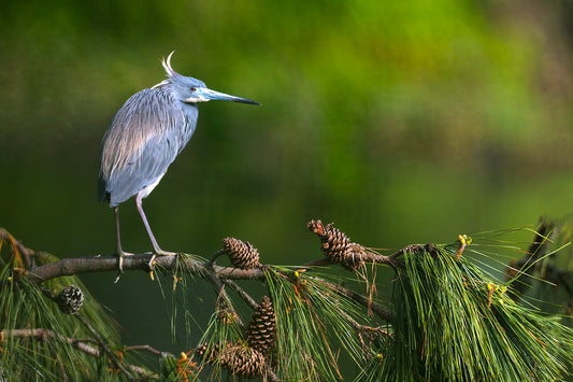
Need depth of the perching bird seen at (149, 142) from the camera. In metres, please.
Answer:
about 1.171 metres
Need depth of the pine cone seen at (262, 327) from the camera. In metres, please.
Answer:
about 0.917 metres
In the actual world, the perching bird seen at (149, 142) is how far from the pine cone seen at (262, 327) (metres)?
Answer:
about 0.387 metres
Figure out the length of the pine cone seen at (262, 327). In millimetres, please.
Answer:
about 65 millimetres
